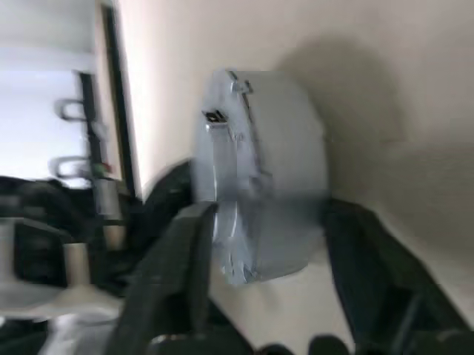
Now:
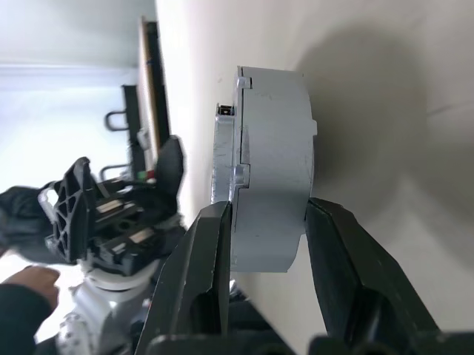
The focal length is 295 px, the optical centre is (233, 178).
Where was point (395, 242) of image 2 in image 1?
hidden
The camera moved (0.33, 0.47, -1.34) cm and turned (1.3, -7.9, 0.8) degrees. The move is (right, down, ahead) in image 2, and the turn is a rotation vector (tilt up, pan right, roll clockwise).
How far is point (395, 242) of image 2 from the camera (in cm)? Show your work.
Match in image 1: hidden, so can't triangulate
Depth ≈ 10.2 cm
